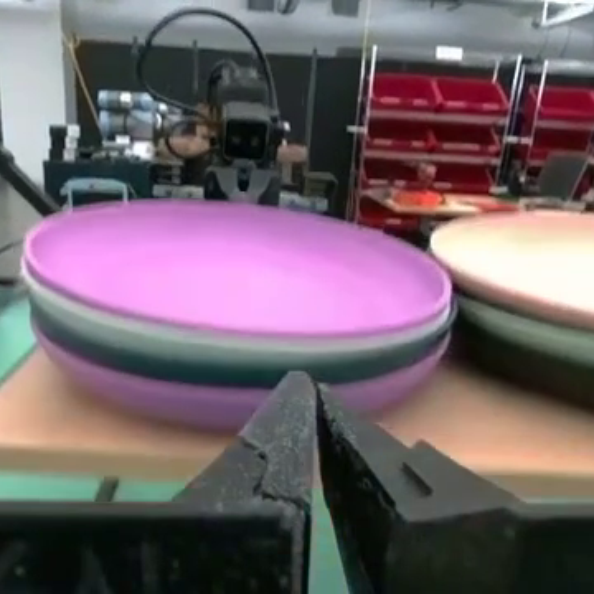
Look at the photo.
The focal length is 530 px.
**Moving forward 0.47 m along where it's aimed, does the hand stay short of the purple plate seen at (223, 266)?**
no

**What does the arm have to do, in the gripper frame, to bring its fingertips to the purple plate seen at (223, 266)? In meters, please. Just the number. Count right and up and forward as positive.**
(-0.027, -0.031, 0.188)

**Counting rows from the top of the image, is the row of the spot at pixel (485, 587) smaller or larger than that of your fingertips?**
larger

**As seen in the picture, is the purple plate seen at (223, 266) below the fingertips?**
no

